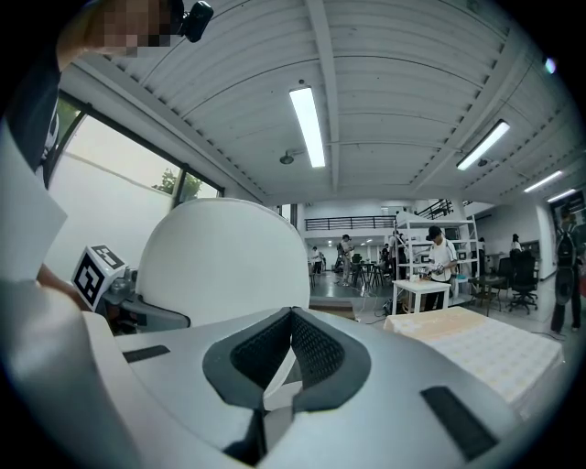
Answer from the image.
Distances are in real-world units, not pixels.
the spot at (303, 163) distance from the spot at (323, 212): 8.7 ft
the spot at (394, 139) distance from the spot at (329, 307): 10.5 ft
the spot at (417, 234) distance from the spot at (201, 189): 14.0 ft
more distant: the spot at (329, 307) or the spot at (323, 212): the spot at (323, 212)
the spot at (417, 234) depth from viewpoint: 7.5 ft
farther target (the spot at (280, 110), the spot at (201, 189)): the spot at (201, 189)
